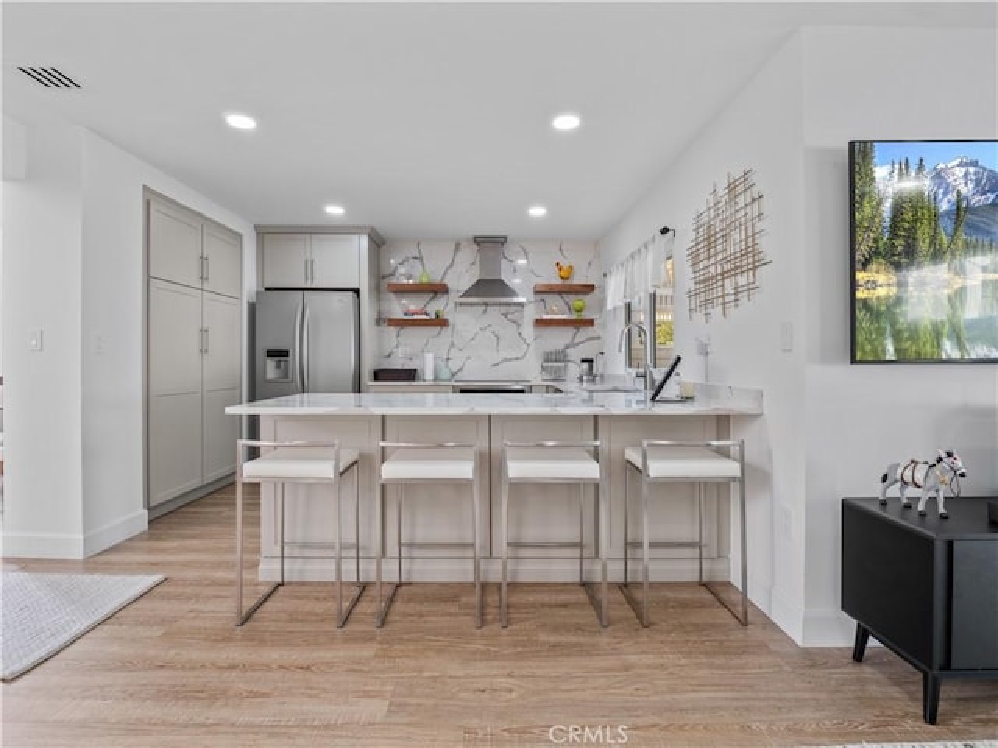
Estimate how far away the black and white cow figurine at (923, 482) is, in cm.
184.5
